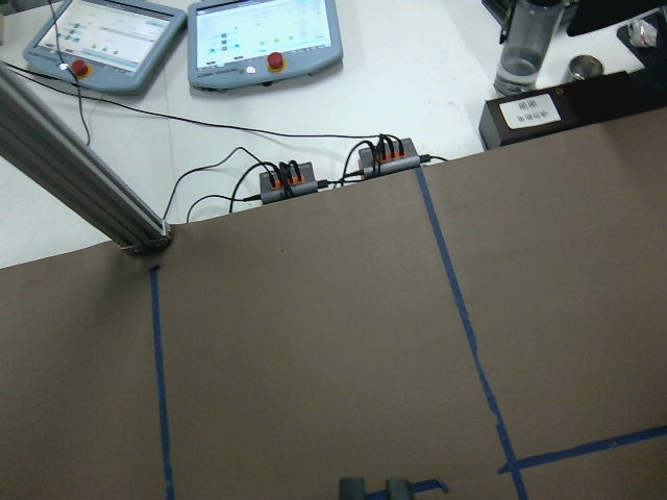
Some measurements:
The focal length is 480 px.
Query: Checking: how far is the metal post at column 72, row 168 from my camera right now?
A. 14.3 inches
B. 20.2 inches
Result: B
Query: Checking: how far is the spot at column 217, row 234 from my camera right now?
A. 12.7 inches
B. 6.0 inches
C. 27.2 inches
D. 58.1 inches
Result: C
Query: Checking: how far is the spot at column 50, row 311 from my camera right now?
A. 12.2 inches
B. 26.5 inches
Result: B
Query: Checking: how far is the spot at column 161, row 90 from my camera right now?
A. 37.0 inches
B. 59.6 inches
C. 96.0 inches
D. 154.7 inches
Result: A
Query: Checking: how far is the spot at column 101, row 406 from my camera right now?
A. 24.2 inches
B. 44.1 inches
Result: A
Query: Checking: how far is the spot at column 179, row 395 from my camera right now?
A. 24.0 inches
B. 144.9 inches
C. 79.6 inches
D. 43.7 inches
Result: A
